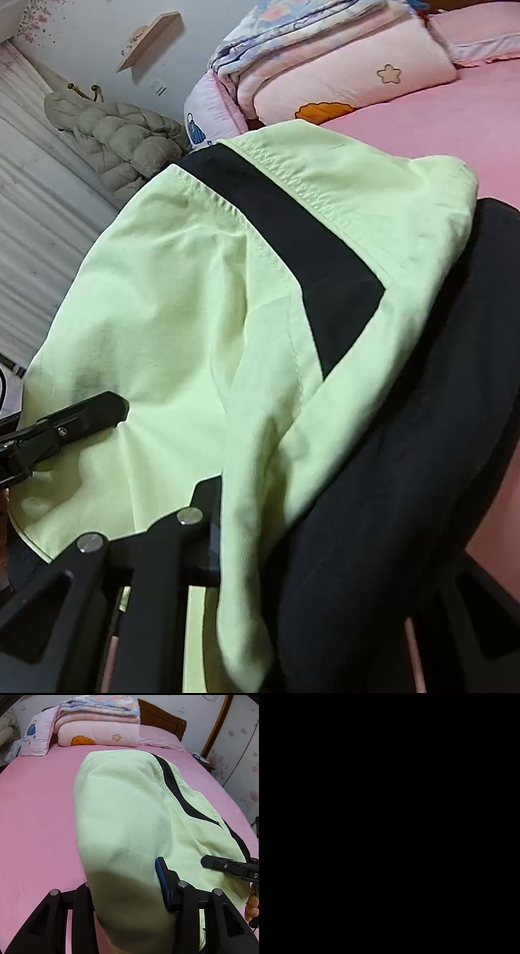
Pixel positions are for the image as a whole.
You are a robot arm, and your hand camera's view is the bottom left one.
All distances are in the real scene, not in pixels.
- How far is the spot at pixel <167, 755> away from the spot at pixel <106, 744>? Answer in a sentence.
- The distance separating the spot at pixel <167, 755> and the spot at pixel <106, 744> is roughly 51.5 centimetres.
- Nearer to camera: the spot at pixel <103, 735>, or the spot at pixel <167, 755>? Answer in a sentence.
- The nearer to the camera, of the spot at pixel <103, 735> and the spot at pixel <167, 755>, is the spot at pixel <103, 735>.
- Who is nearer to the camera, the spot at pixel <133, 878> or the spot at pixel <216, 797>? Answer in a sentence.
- Looking at the spot at pixel <133, 878> and the spot at pixel <216, 797>, what sits nearer the lens is the spot at pixel <133, 878>.
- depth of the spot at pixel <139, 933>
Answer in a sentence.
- Relative to the camera, the spot at pixel <139, 933> sits at a depth of 5.8 centimetres.
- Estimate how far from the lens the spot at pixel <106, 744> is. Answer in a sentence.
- The distance from the camera to the spot at pixel <106, 744> is 73.1 centimetres.
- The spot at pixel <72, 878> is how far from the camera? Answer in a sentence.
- The spot at pixel <72, 878> appears at a camera distance of 26.1 centimetres.
